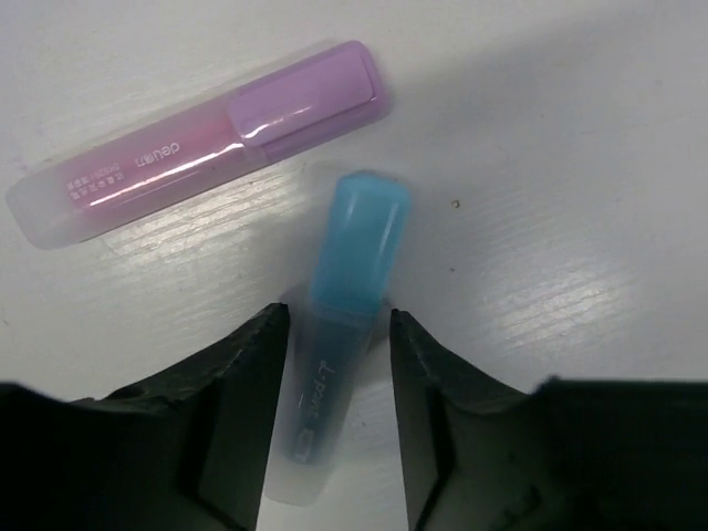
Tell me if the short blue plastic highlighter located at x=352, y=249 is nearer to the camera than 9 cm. no
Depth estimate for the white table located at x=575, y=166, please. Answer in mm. roughly 147 mm
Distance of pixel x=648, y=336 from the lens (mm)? roughly 161 mm
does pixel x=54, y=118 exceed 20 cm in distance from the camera no
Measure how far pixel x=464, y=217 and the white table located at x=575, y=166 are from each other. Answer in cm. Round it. roughly 4 cm
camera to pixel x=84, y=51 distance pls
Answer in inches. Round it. roughly 5 in
